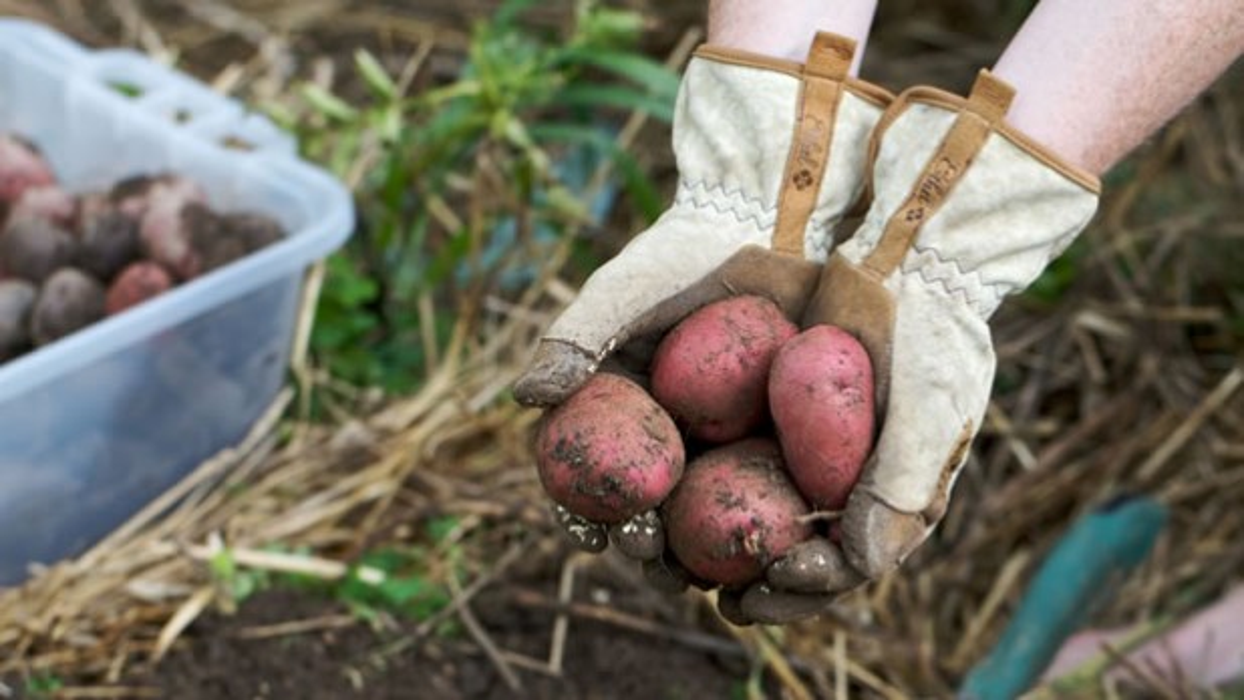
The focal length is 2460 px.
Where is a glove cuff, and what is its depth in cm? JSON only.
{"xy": [967, 198], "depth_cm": 113.9}
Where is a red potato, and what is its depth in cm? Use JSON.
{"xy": [824, 413], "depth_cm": 108.0}
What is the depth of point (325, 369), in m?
1.673
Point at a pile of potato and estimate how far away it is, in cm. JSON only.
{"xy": [719, 437], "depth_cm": 114.2}
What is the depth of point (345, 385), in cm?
165.3
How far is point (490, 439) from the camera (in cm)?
164.2
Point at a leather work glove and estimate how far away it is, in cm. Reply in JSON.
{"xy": [926, 316], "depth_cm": 113.2}
